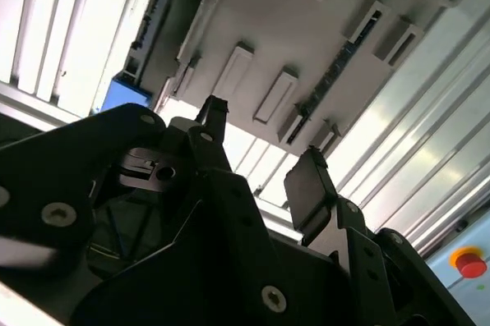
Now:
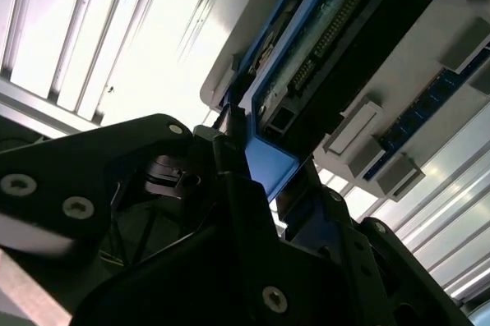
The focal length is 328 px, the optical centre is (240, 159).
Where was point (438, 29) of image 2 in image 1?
[335, 6]
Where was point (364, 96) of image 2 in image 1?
[281, 69]
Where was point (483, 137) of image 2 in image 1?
[398, 103]
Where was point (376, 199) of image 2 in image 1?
hidden
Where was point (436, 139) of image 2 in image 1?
[353, 105]
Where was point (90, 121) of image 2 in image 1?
[48, 102]
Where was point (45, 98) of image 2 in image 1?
[7, 83]
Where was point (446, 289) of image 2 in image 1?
hidden
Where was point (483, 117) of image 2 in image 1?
[393, 84]
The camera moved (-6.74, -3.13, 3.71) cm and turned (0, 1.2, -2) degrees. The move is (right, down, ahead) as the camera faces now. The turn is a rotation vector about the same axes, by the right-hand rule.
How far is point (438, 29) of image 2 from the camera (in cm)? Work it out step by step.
Match in image 1: (335, 6)
Lens distortion: small
With the camera's turn undone = (335, 6) rotated by (0, -1.2, 2) degrees = (333, 10)
Parallax in x = 333 - 438 = -105 px
Pixels from centre = 333 - 240 = 93 px
Depth = (focal length · move right - pixels from centre · move ahead) / parallax = (328 · (-6.74) - 93 · 3.71) / (-105) = (-2210.72 - 345.03) / (-105) = -2555.75 / (-105) = 24.3 cm
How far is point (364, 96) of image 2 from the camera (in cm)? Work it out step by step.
Match in image 1: (281, 69)
Lens distortion: small
With the camera's turn undone = (281, 69) rotated by (0, -1.2, 2) degrees = (277, 71)
Parallax in x = 277 - 364 = -87 px
Pixels from centre = 277 - 240 = 37 px
Depth = (focal length · move right - pixels from centre · move ahead) / parallax = (328 · (-6.74) - 37 · 3.71) / (-87) = (-2210.72 - 137.27) / (-87) = -2347.99 / (-87) = 27.0 cm
